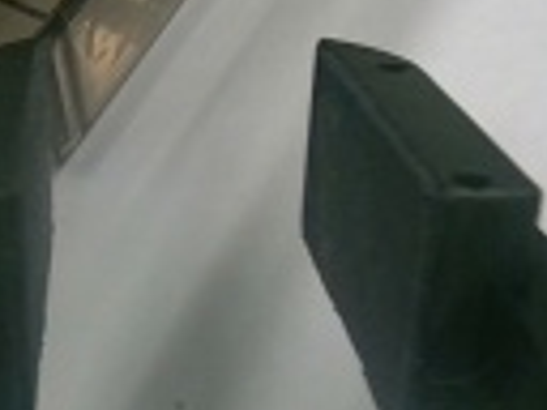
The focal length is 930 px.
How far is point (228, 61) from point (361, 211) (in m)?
0.07

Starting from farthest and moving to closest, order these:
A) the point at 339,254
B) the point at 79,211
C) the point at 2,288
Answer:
the point at 79,211, the point at 339,254, the point at 2,288

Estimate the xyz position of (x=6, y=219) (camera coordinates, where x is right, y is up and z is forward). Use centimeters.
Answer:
(-2.2, -0.1, 7.4)

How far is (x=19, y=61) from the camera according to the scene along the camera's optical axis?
0.335 feet

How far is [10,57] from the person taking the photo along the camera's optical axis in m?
0.11

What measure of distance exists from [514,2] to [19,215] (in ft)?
0.38

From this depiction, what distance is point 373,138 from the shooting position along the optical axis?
0.09 metres

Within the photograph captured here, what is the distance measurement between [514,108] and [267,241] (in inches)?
1.85

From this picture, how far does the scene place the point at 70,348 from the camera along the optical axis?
13.2 centimetres

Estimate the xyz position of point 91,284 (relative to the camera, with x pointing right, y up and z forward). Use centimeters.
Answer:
(-2.7, -1.2, 13.7)

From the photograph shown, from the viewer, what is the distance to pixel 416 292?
3.21 inches

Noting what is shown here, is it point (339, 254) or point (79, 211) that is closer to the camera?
point (339, 254)

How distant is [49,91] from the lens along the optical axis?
11.1cm

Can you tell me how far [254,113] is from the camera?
0.501 feet

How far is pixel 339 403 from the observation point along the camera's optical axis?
0.432ft

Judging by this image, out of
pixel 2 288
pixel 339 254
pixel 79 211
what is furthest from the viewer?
pixel 79 211

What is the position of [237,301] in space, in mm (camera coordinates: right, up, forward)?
(-6, -14, 137)

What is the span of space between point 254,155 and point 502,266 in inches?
2.85

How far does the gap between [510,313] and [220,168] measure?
7.2 cm

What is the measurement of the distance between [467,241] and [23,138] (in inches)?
1.55

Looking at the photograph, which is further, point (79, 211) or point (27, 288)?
point (79, 211)

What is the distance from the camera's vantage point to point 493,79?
159 mm
